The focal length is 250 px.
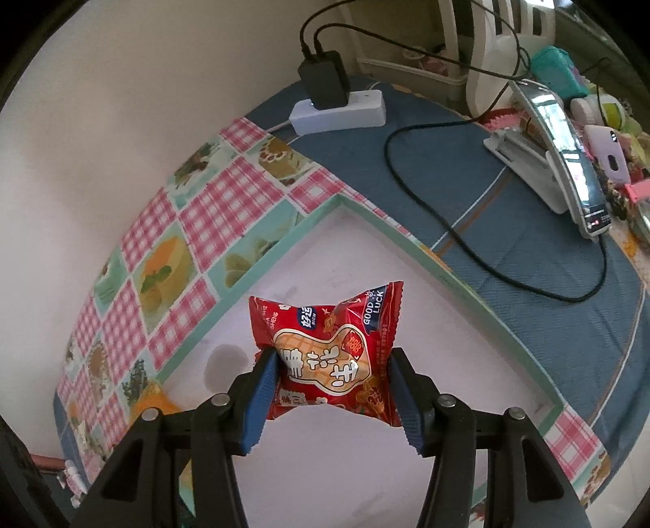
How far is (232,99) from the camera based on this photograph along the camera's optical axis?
0.313 metres

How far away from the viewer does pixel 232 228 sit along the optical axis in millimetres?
253

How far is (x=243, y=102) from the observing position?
0.329 m

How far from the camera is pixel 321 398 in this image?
0.102 metres

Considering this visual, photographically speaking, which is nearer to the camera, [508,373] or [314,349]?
[314,349]

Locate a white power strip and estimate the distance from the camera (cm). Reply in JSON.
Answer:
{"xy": [339, 110], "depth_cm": 23.7}

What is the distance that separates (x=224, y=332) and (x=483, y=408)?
219 mm

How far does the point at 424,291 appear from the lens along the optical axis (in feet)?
0.566

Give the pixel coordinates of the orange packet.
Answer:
(156,400)

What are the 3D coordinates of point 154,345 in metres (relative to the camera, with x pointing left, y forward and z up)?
(0.210, 0.241, -0.071)

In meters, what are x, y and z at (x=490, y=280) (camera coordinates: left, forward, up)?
(-0.123, 0.162, 0.004)

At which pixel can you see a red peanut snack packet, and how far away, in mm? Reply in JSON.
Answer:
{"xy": [332, 353], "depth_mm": 105}

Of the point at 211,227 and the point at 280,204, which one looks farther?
the point at 211,227

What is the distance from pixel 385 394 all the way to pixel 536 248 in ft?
0.576

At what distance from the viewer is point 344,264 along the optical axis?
199 mm

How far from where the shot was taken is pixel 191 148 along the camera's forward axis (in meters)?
0.330

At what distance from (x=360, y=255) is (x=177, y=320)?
0.680 ft

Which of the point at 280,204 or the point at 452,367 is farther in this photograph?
the point at 280,204

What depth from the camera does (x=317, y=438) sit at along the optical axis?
160 millimetres

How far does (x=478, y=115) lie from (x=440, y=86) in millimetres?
105

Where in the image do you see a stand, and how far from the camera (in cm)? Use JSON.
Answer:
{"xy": [527, 170], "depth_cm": 17.0}
